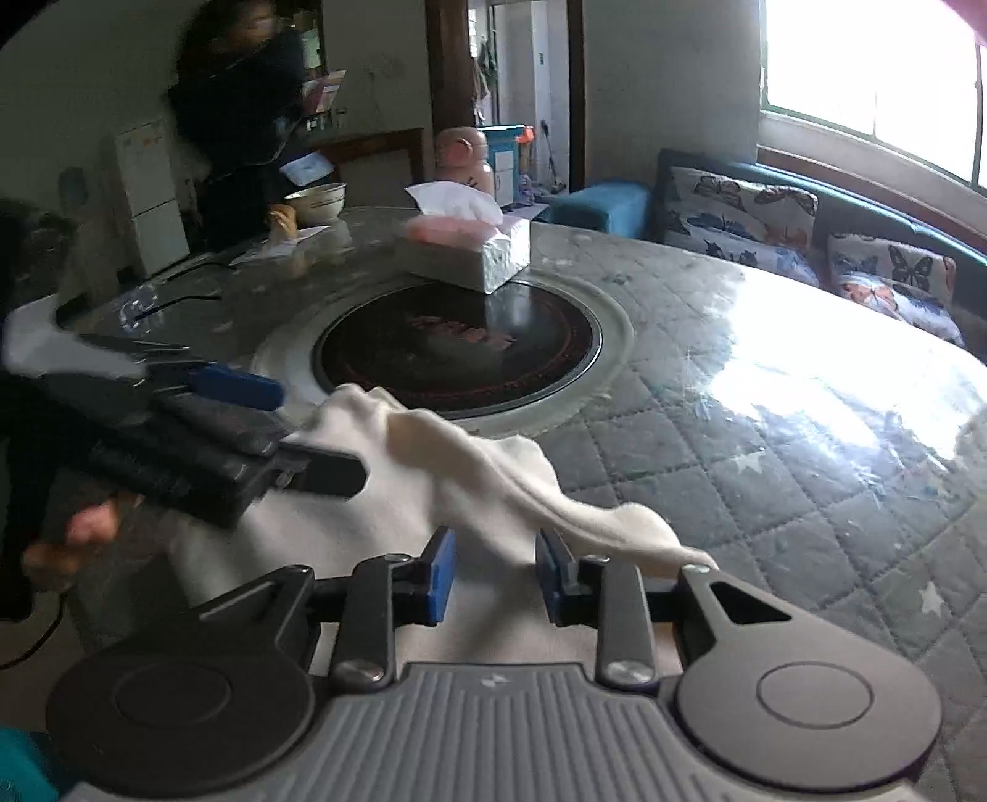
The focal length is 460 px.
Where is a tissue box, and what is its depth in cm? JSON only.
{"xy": [481, 268], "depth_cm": 40.7}
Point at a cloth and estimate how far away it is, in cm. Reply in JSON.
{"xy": [433, 474], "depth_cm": 20.8}
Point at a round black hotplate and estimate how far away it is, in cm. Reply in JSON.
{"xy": [454, 352], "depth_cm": 34.2}
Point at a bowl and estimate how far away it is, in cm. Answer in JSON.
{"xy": [316, 204], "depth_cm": 69.8}
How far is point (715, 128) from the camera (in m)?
1.39
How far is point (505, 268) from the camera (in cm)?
43.3
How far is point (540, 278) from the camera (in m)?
0.45
